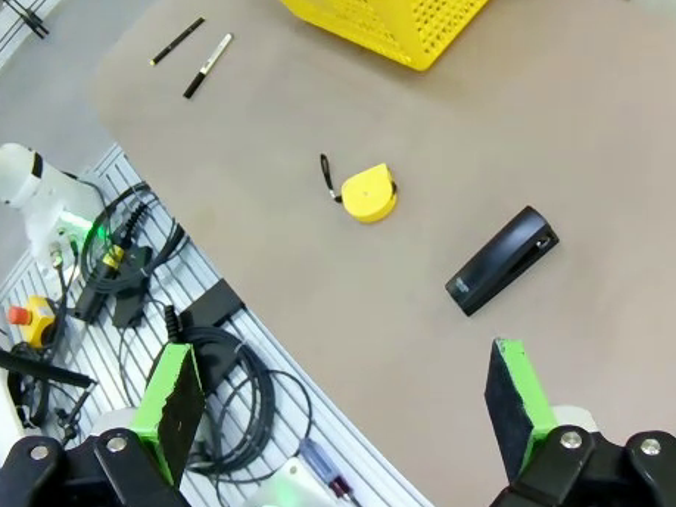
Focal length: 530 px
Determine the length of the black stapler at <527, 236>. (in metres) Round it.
0.11 metres
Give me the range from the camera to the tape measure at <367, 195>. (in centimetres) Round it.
59 centimetres
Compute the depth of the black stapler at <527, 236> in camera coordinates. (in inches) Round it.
18 inches
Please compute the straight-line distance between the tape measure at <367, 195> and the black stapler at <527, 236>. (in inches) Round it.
8 inches
